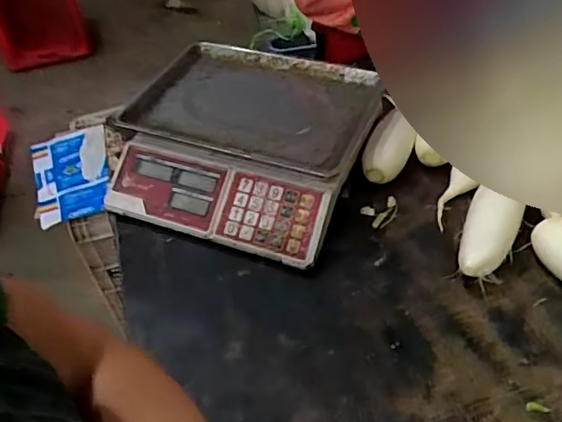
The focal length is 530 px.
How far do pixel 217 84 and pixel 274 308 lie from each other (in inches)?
14.84

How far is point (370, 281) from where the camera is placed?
64.4 cm

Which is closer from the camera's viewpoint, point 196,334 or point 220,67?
point 196,334

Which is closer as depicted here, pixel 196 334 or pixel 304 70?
pixel 196 334

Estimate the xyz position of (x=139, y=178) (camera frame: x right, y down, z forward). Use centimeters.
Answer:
(-19.6, -4.5, 73.8)

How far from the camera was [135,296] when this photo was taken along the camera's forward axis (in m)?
0.674

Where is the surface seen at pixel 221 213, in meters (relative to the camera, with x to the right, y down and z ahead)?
(-0.077, 0.003, 0.689)

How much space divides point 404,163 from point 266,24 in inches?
67.48

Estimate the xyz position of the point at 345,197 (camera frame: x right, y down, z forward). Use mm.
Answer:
(89, -18, 734)

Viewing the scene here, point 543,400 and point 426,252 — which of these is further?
point 426,252

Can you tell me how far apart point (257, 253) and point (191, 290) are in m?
0.097

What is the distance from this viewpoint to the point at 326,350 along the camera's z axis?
0.587m

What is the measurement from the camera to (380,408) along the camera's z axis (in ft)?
1.754

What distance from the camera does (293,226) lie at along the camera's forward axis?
0.657m

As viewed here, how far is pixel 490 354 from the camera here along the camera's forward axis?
0.568 metres

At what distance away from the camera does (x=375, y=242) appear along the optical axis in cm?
68.9

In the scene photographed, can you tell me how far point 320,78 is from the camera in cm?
79.5

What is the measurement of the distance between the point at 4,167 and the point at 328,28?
5.427 ft

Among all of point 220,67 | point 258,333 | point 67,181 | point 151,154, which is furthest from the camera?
point 67,181

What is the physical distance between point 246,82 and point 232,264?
29.7 cm

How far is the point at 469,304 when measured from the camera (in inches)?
24.10

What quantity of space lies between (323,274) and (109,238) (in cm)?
64.2

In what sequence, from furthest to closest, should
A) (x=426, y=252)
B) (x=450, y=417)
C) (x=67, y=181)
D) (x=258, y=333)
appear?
(x=67, y=181) > (x=426, y=252) > (x=258, y=333) > (x=450, y=417)
